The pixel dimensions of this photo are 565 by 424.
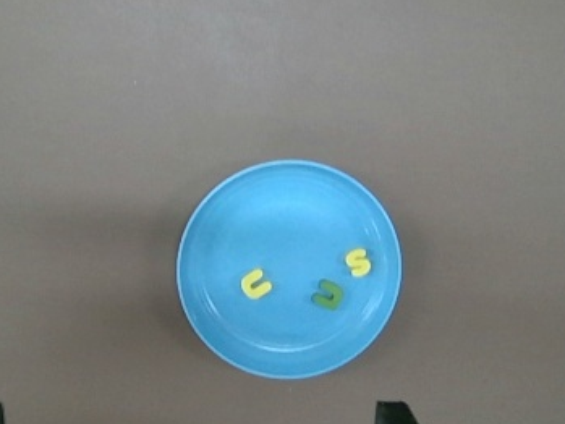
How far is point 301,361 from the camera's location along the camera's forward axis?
0.579 meters

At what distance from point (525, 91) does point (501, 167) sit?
0.233 ft

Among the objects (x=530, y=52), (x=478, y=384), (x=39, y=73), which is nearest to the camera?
(x=39, y=73)

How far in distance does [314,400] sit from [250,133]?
0.849 feet

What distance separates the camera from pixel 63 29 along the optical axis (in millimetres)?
527

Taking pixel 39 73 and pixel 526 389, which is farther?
pixel 526 389

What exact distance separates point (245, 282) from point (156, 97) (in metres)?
0.183

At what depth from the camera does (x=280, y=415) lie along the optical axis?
0.604 m

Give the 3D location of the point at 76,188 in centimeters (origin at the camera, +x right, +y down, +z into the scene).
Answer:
(-18.5, -2.1, 55.1)

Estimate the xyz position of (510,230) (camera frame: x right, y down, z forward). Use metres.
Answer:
(0.208, 0.016, 0.594)

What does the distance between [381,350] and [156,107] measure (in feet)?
1.003

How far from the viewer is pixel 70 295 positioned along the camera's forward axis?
0.567m

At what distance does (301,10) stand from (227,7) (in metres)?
0.065

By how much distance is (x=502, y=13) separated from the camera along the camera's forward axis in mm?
559

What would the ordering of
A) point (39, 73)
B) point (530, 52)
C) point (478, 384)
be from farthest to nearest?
1. point (478, 384)
2. point (530, 52)
3. point (39, 73)

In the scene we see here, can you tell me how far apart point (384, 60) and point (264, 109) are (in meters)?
0.114

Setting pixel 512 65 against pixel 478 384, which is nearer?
pixel 512 65

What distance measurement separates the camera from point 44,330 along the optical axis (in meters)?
0.570

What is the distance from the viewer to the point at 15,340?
1.868 ft

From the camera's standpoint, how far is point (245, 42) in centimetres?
54.3

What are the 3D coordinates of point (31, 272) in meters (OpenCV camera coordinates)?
(-0.230, 0.056, 0.560)

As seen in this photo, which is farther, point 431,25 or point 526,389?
point 526,389

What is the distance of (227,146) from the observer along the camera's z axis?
0.557 metres
